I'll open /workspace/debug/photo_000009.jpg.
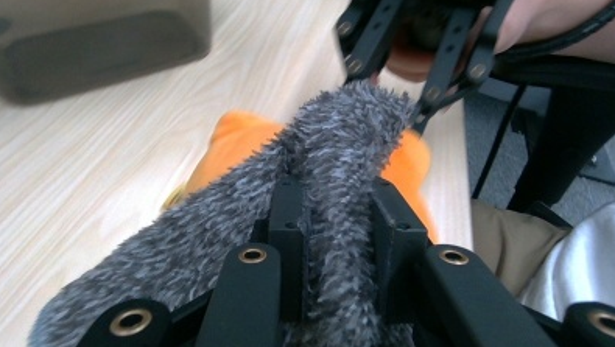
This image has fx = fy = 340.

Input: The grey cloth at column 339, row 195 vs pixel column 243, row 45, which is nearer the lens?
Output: the grey cloth at column 339, row 195
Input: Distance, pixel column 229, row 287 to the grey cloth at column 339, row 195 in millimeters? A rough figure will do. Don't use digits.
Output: forty millimetres
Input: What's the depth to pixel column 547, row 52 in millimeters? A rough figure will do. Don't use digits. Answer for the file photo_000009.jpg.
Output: two hundred ninety millimetres
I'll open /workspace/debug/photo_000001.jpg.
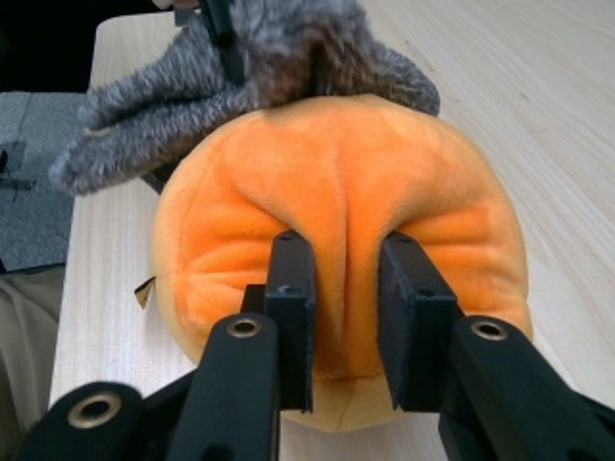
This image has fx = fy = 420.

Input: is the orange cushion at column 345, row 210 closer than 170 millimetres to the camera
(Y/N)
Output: Y
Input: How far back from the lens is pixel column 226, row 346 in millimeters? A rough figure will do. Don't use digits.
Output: sixty-four millimetres
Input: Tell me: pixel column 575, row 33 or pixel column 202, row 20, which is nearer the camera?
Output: pixel column 202, row 20
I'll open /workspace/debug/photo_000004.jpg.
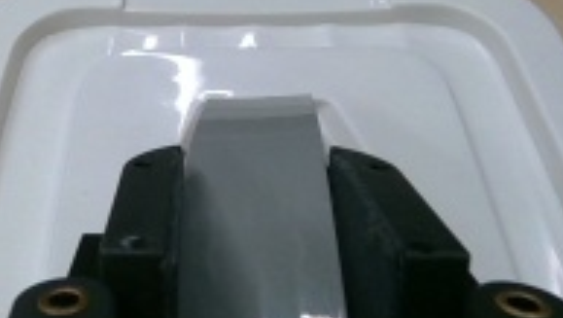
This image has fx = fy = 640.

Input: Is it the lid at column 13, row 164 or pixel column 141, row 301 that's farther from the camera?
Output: the lid at column 13, row 164
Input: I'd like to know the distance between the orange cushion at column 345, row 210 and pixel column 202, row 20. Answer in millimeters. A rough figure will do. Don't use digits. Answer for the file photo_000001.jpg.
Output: ninety-five millimetres
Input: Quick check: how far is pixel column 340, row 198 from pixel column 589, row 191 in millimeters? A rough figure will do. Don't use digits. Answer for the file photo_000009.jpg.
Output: one thousand four hundred thirty-nine millimetres
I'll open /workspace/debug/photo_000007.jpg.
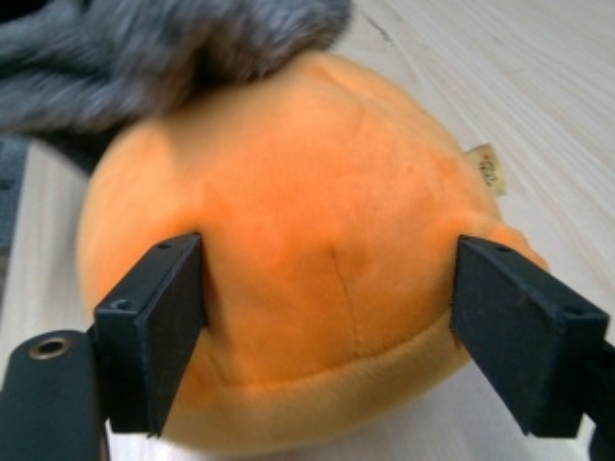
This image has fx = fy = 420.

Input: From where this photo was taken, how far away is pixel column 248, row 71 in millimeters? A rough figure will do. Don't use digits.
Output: one hundred eleven millimetres
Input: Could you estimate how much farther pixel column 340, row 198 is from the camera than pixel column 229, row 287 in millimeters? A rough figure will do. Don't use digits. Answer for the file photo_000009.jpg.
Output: twenty-nine millimetres
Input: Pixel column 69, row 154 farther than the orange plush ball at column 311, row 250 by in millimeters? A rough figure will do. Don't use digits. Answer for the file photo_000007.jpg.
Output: fifty-four millimetres
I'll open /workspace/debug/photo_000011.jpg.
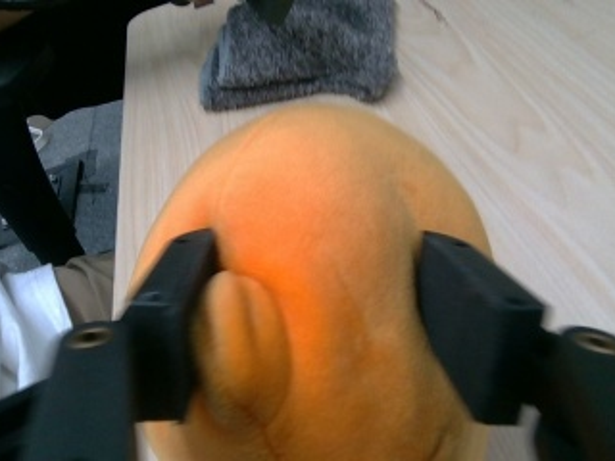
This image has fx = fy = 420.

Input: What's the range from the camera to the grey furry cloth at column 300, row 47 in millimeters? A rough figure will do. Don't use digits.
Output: two hundred eighty-four millimetres
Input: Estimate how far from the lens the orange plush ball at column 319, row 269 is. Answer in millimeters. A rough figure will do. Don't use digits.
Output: eighty-six millimetres
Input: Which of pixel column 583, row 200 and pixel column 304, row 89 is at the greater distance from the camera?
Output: pixel column 304, row 89
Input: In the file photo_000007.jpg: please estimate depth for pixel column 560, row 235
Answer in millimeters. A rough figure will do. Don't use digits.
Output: two hundred eight millimetres
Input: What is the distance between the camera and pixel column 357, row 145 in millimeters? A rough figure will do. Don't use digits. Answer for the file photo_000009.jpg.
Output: one hundred five millimetres
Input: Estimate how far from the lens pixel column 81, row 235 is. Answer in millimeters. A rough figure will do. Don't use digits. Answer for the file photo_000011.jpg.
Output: one thousand one hundred seventy-eight millimetres
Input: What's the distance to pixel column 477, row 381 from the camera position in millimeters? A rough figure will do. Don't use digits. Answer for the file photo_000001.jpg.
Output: sixty-one millimetres
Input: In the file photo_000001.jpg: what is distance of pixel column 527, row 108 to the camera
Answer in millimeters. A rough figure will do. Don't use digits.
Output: three hundred thirty-three millimetres
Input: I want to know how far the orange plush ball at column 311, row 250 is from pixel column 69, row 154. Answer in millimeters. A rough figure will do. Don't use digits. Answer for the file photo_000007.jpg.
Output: one hundred six millimetres
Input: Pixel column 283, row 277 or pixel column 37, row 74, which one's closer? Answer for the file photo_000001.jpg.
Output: pixel column 283, row 277
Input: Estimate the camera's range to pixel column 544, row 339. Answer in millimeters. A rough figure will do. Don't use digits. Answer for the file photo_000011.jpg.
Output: seventy-one millimetres
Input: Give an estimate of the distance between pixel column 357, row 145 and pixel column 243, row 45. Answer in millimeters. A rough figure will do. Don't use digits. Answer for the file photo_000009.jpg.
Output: three hundred twenty millimetres
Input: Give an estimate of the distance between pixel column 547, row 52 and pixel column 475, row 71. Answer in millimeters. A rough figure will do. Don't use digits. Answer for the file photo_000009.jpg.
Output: one hundred eighty-nine millimetres
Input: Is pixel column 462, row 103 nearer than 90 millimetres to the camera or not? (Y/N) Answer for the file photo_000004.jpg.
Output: N
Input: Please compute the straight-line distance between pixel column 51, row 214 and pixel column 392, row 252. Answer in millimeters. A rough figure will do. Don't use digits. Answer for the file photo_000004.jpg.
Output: ninety millimetres
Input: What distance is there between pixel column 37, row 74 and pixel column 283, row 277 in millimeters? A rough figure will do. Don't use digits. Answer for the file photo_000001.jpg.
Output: one thousand three hundred thirty-four millimetres
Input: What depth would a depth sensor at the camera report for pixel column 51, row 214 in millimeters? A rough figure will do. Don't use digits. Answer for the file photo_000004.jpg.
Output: one hundred thirty-eight millimetres
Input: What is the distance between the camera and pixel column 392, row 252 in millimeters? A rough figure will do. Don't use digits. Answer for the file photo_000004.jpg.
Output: seventy-five millimetres
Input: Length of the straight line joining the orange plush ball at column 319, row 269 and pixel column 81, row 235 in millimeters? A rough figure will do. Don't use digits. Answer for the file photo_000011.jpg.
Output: one thousand two hundred eighty millimetres
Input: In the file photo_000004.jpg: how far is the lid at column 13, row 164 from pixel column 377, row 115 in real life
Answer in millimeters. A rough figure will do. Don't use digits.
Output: ninety-six millimetres
